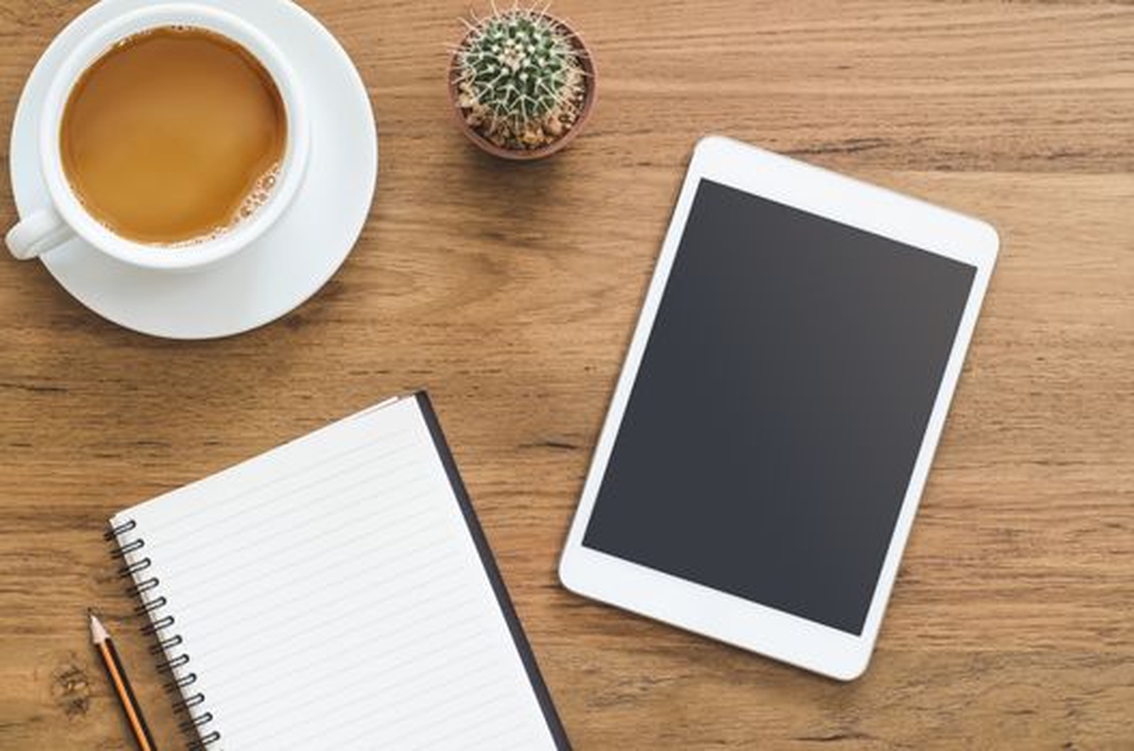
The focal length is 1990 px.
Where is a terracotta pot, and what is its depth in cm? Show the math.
Pixel: (529, 151)
Opposite edges: (458, 127), (595, 84)
Apparent span = √((595 - 458)² + (127 - 84)²) = 144 px
Physical span ≈ 5.9 cm
Depth = focal length × physical span / apparent span = 1990 × 5.9 / 144 = 81.5 cm
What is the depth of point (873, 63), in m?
0.84
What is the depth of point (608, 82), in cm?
83.2
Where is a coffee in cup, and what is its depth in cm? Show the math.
Pixel: (172, 136)
Opposite edges: (71, 185), (275, 86)
Apparent span = √((275 - 71)² + (185 - 86)²) = 227 px
Physical span ≈ 9.0 cm
Depth = focal length × physical span / apparent span = 1990 × 9.0 / 227 = 78.9 cm
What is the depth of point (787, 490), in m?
0.83
